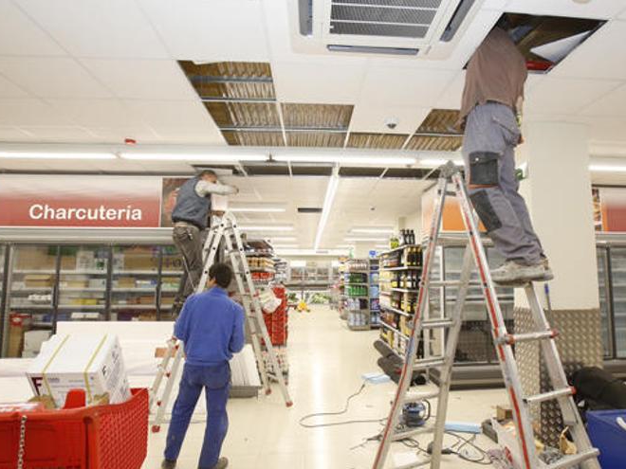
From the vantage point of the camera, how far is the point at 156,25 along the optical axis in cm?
301

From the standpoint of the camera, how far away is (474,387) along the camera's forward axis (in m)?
5.37

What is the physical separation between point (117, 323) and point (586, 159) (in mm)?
6212

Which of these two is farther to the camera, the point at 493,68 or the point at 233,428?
the point at 233,428

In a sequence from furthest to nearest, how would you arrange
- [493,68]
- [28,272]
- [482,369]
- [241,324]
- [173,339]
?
[28,272] → [482,369] → [173,339] → [241,324] → [493,68]

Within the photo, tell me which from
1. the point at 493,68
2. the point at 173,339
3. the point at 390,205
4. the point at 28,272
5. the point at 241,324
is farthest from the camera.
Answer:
the point at 390,205

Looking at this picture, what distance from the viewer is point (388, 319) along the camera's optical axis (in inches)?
335

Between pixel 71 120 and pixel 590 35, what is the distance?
5.46 metres

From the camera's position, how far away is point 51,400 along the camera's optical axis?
1344 mm

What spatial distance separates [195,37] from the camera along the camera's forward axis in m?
3.16

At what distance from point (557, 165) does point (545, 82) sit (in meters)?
1.01

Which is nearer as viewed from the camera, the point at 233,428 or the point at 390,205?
the point at 233,428

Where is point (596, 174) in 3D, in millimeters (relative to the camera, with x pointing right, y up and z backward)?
(4875, 1026, -6388)

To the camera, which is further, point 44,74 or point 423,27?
point 44,74

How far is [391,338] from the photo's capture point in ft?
26.6

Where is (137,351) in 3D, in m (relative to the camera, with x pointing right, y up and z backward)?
(-2.24, -1.50, -5.04)

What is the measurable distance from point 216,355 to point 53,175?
532cm

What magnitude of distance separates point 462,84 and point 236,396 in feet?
15.0

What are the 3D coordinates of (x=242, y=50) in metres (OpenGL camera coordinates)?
(-0.60, 1.58, -3.34)

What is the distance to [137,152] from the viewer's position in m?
5.56

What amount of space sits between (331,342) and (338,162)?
5.46m

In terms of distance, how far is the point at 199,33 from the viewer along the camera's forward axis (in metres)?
3.11

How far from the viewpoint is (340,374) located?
6413mm
